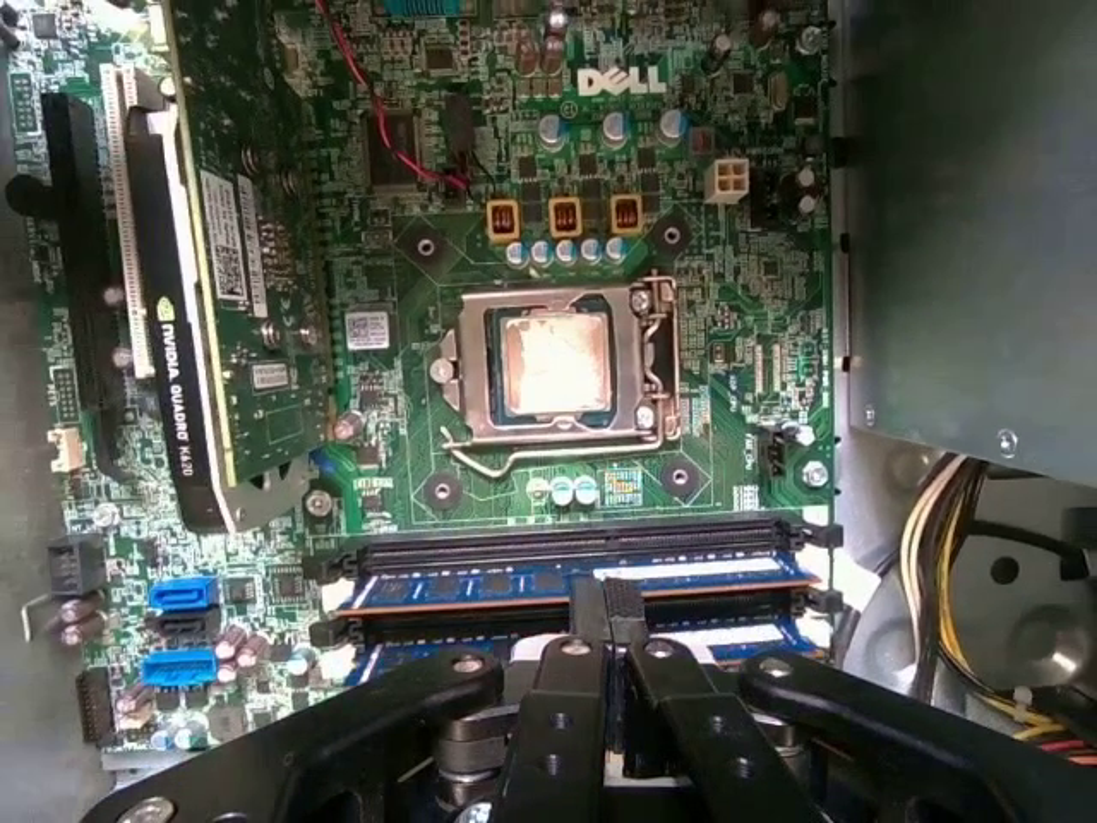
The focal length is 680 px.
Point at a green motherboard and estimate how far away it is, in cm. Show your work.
Location: (573, 330)
Opposite edges: (43, 347), (831, 328)
Size in pixels = √((831 − 43)² + (347 − 328)²) = 788 px
True size ≈ 24.4 cm
Distance = focal length × true size / size in pixels = 680 × 24.4 / 788 = 21.1 cm
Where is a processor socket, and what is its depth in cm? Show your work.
Location: (569, 369)
Opposite edges: (441, 389), (678, 365)
Size in pixels = √((678 − 441)² + (389 − 365)²) = 238 px
True size ≈ 7.4 cm
Distance = focal length × true size / size in pixels = 680 × 7.4 / 238 = 21.1 cm
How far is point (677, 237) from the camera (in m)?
0.207
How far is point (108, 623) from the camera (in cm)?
21.5
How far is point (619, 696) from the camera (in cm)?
12.0
